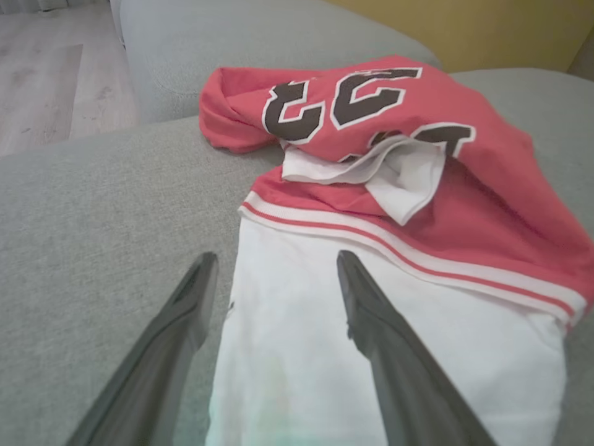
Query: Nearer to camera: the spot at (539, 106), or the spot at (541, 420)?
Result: the spot at (541, 420)
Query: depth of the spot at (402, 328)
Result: about 0.075 m
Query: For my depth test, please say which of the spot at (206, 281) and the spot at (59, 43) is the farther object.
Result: the spot at (59, 43)
